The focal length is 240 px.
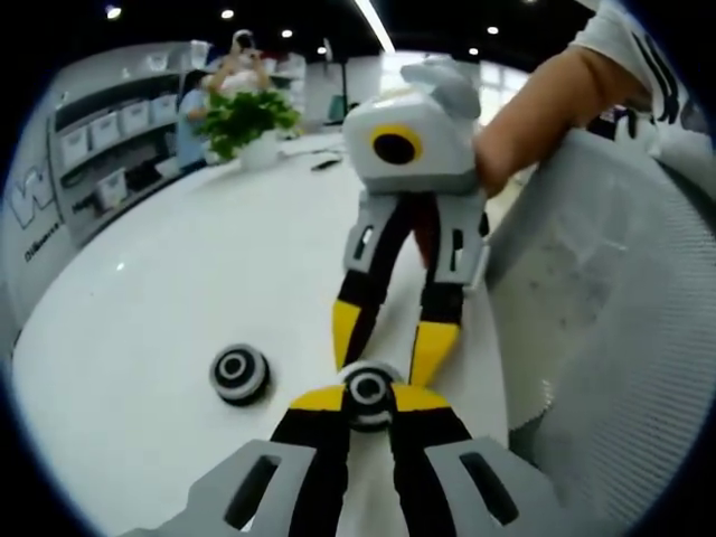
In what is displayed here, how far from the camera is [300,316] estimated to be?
18.9 centimetres

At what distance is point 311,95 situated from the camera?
382.2 centimetres

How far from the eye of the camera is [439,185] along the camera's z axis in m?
0.13

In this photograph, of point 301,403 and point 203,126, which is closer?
point 301,403

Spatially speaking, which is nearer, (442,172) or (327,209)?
(442,172)

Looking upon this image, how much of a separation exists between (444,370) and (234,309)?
0.18 meters

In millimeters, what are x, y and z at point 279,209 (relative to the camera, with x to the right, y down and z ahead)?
(-143, -109, 372)

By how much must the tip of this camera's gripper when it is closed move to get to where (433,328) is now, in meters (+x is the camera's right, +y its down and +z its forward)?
(0.033, -0.030, 0.005)

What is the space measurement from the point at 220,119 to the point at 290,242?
59.4 cm

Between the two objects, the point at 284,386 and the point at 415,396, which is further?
the point at 284,386

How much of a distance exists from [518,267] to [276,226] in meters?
0.31

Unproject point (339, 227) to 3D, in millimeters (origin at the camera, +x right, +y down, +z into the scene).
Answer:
(-33, -62, 308)

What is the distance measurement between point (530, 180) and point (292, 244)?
0.29m

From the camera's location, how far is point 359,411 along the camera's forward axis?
11.1 cm

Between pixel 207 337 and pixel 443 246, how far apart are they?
7.72 inches

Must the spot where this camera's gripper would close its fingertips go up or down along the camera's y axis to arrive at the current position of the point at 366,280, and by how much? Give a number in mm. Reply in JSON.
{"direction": "up", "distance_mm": 55}

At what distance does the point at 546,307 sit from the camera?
165 millimetres

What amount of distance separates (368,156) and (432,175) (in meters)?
0.04

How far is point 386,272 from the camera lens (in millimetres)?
164

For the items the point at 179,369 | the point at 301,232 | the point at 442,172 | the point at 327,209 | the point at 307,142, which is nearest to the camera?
the point at 442,172

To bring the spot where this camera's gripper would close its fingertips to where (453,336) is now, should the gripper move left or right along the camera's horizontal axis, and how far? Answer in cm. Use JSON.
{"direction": "right", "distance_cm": 4.3}

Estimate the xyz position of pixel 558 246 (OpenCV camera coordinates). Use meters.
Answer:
(0.182, -0.026, 0.167)

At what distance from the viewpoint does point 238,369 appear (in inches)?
4.99

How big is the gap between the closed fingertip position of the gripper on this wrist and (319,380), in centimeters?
4.5

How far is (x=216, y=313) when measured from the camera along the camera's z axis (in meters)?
0.19

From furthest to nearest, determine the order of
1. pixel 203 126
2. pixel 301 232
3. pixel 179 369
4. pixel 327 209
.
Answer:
pixel 203 126, pixel 327 209, pixel 301 232, pixel 179 369

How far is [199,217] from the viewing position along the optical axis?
0.39 metres
